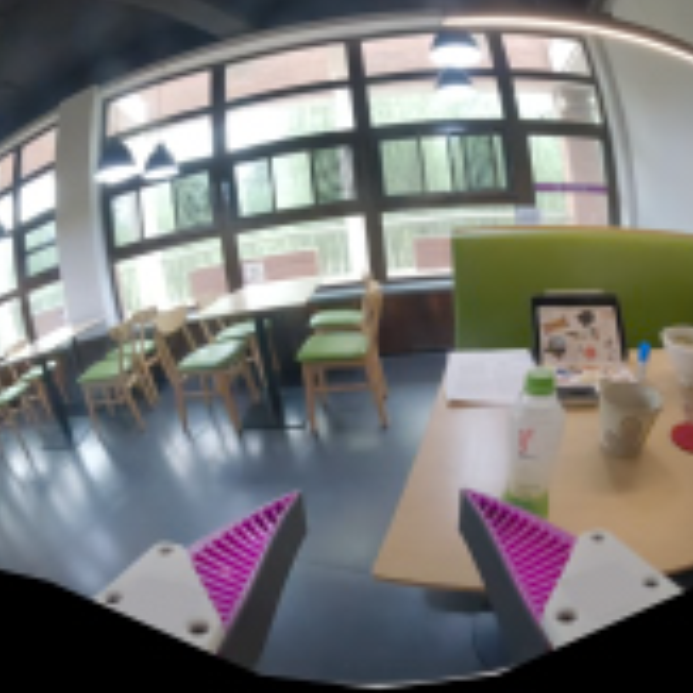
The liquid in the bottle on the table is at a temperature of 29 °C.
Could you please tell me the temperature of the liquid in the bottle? The liquid in the bottle is at 29 °C.
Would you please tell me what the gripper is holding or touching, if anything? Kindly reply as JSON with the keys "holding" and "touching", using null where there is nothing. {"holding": null, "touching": null}
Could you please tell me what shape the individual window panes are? The window panes are mostly rectangular.
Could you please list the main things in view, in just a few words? Chairs, tables, windows, lamps, bottle, cup, papers
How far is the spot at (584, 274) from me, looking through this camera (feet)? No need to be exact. Looks like 4 ft.
